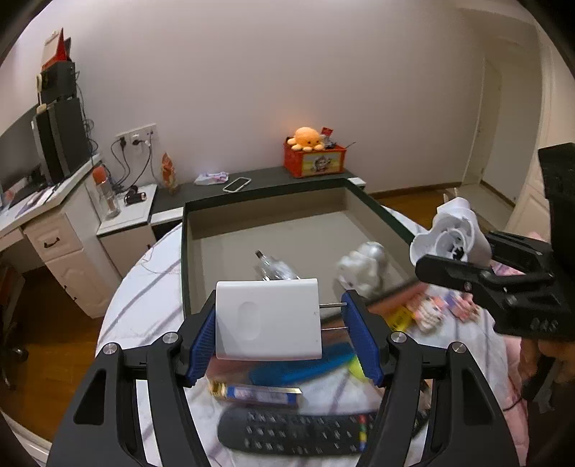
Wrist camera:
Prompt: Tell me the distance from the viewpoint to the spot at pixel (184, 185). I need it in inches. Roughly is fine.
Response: 45in

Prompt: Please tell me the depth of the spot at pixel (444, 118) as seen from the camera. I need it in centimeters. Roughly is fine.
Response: 157cm

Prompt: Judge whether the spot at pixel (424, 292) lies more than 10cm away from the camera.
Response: yes

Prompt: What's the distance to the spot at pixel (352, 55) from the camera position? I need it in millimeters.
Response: 1017mm

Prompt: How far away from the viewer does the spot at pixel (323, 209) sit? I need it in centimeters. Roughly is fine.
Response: 39cm

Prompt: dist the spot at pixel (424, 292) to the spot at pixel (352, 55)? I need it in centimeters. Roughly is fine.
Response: 149cm

